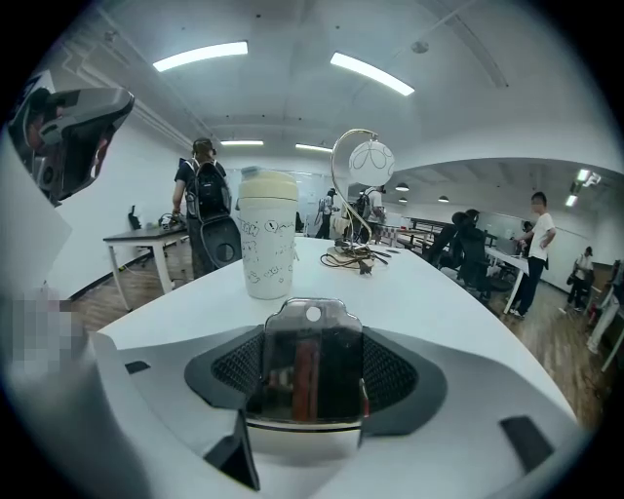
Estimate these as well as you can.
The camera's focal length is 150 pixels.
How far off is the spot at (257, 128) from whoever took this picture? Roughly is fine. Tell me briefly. Measured from the camera, the spot at (257, 128) is 3.6 meters away.
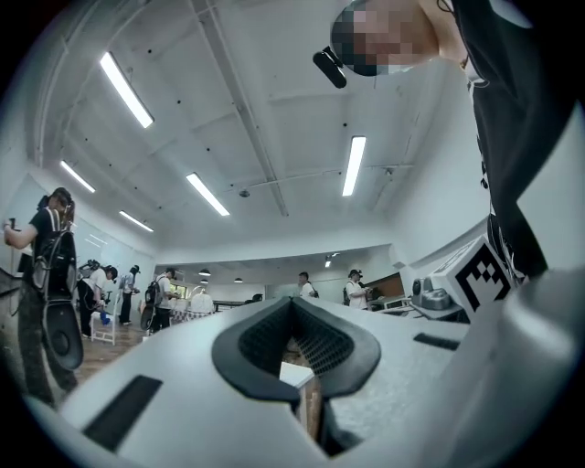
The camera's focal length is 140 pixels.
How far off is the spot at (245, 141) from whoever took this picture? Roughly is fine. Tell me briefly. Measured from the camera, the spot at (245, 141) is 2.2 meters away.
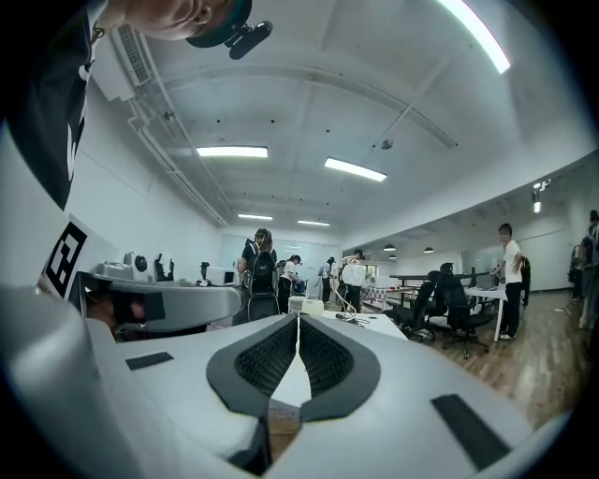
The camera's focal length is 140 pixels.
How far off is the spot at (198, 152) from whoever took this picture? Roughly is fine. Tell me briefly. Measured from the camera, the spot at (198, 152) is 1.8 meters away.
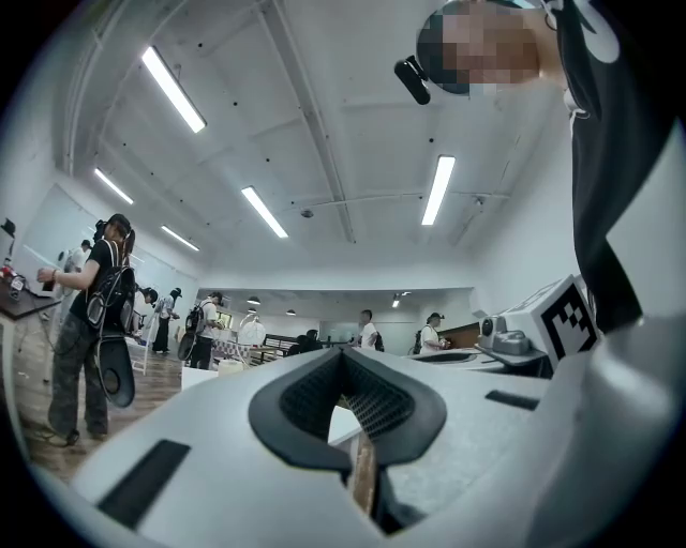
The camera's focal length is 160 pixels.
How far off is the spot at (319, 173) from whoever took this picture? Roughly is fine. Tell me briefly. Measured from the camera, the spot at (319, 173) is 2.5 meters away.
